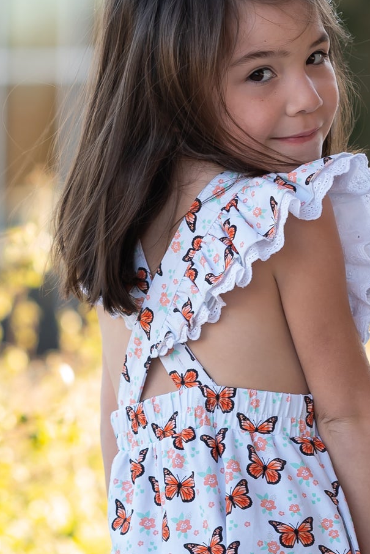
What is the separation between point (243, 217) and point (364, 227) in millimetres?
219

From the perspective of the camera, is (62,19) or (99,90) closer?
(99,90)

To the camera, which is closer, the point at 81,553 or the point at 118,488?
the point at 118,488

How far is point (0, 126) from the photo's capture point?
36.5 m

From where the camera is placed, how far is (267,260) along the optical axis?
338 centimetres

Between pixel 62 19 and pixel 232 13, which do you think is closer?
pixel 232 13

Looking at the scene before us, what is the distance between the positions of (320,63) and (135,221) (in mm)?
318

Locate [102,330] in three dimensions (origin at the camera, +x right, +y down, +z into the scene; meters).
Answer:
(-0.12, 0.08, 4.04)

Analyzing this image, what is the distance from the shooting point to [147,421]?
11.7 ft

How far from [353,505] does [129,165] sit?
580 mm

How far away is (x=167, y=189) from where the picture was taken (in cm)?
367

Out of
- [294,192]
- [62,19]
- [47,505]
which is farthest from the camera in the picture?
[62,19]

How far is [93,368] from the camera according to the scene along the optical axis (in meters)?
7.13

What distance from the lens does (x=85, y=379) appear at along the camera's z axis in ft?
22.6

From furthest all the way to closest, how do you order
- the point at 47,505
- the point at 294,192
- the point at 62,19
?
the point at 62,19 > the point at 47,505 > the point at 294,192

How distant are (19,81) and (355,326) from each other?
3334 centimetres

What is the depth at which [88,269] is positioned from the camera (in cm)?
378

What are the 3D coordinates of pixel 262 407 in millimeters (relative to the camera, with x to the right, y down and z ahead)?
(94, 158, 3383)

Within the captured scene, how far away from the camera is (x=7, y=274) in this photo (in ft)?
19.9

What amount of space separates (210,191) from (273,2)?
257 millimetres

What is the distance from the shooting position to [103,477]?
717cm

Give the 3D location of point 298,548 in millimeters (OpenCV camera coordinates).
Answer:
(135, 324, 3323)

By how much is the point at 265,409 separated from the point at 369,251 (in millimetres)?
307
